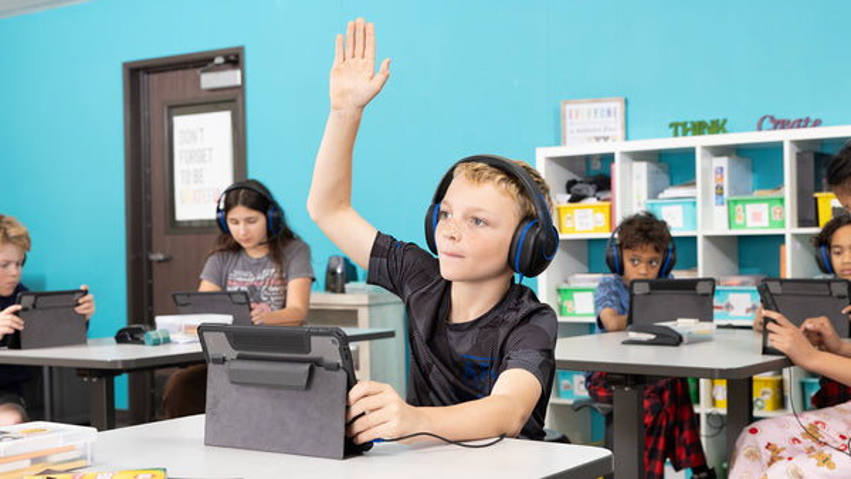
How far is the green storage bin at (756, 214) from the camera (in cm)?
402.7
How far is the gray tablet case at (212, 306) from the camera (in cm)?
328.0
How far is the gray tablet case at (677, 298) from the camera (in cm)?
311.3
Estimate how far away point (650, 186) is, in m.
4.29
